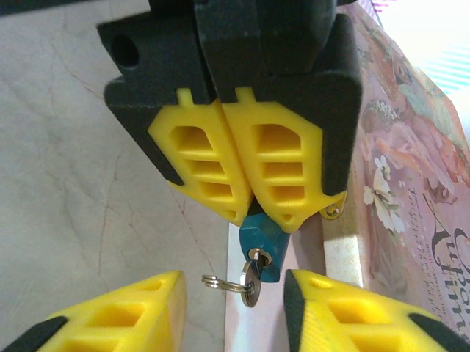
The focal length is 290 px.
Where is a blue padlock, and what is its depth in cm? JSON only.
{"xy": [260, 232], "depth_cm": 9.0}
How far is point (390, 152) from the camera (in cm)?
14.1
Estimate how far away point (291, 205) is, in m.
0.084
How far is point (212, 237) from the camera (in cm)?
16.5
